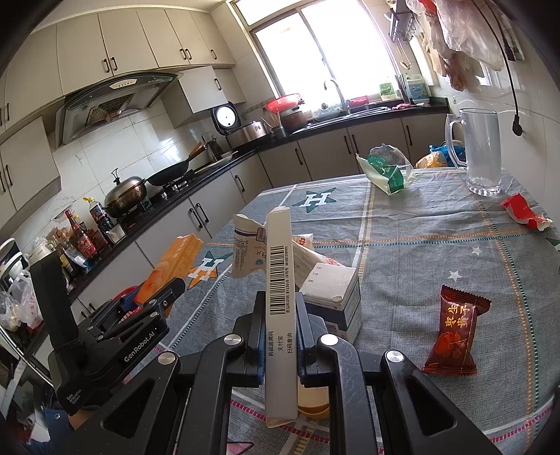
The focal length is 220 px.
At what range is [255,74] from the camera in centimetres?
161.8

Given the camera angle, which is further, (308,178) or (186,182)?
(308,178)

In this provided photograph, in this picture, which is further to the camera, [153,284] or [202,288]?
[202,288]

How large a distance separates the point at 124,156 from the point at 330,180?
147.2cm

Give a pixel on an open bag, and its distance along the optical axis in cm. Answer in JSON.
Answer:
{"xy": [385, 168], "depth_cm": 38.4}

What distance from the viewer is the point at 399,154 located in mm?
366

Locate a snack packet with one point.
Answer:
[455,331]

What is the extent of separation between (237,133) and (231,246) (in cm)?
143.2

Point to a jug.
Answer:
[481,154]

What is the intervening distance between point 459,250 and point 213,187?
49.63 inches

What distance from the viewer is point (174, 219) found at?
102.0cm

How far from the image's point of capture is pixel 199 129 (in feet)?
5.693

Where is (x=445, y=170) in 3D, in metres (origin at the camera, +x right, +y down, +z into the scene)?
(0.385, -0.162, 0.354)

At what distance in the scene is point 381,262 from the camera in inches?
9.54

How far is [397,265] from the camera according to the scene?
0.744 ft

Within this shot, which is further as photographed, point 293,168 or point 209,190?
point 293,168

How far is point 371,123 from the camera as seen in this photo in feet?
3.584

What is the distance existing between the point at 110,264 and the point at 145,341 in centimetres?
86.5

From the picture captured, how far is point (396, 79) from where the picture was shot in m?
1.126

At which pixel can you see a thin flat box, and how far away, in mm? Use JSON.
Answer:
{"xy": [279, 298], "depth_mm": 95}

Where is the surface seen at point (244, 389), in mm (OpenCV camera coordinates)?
(-30, 141, 169)
